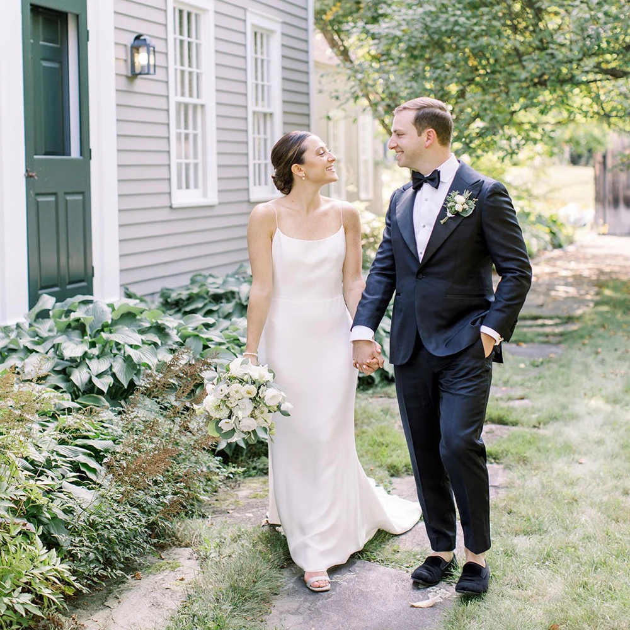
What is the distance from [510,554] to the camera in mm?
3893

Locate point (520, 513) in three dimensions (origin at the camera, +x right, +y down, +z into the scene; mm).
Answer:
(1060, 1027, 4410)

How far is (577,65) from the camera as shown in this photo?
32.2ft

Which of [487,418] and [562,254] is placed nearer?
[487,418]

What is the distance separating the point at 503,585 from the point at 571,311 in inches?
329

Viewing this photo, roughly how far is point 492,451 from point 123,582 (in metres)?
2.67

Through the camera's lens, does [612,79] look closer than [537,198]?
Yes

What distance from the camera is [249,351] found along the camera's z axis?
3.82m

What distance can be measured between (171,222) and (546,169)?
17.6 m

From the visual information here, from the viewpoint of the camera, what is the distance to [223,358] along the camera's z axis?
18.2 ft

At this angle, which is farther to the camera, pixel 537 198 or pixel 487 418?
pixel 537 198

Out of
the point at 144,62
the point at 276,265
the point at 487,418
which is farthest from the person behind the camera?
the point at 144,62

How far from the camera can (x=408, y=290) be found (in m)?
3.53

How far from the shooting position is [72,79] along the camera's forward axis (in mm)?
7133

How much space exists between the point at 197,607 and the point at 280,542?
75cm

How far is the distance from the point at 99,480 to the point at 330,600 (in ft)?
3.85

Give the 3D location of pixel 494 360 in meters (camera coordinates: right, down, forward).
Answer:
(0.76, 0.19, 3.61)

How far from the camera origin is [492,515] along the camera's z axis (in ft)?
14.5

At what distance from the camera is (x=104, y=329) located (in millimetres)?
5594

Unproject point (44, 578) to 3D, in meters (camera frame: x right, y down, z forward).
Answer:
(-1.01, 0.98, 3.18)

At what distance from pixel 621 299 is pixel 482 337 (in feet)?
31.4

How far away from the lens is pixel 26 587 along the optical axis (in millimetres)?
3125

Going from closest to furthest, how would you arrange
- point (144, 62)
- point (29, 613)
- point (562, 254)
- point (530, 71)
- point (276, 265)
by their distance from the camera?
point (29, 613) < point (276, 265) < point (144, 62) < point (530, 71) < point (562, 254)
